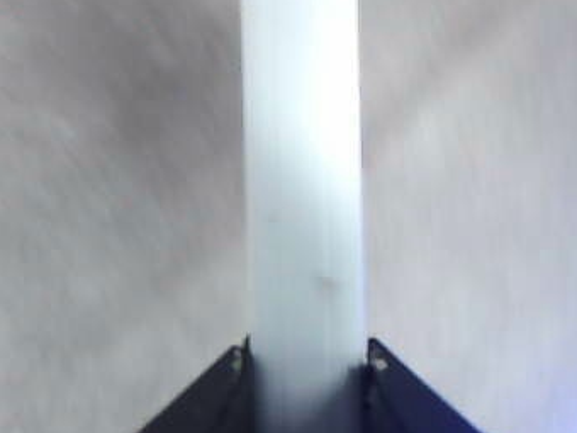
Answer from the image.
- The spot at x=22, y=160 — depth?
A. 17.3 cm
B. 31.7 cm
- B
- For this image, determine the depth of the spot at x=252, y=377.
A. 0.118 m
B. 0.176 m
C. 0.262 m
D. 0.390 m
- A
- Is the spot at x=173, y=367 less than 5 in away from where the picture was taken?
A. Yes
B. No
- B
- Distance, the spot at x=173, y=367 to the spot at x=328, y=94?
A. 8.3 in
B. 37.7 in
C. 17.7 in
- A
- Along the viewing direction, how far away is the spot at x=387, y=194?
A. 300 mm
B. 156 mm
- A
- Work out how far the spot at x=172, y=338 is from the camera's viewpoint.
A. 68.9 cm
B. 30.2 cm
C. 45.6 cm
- B
